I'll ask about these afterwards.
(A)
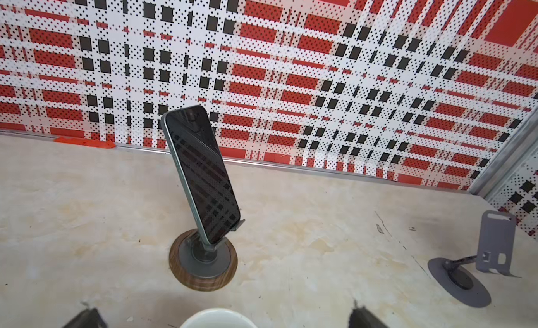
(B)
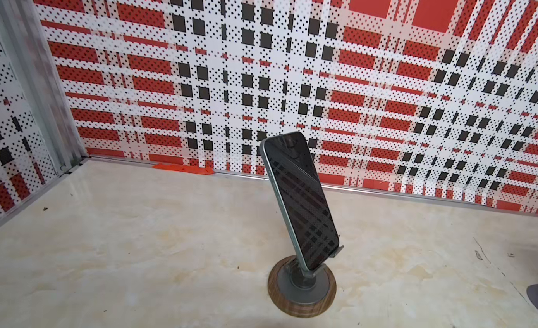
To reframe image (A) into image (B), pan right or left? Left
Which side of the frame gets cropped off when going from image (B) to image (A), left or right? Left
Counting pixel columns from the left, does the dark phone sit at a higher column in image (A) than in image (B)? No
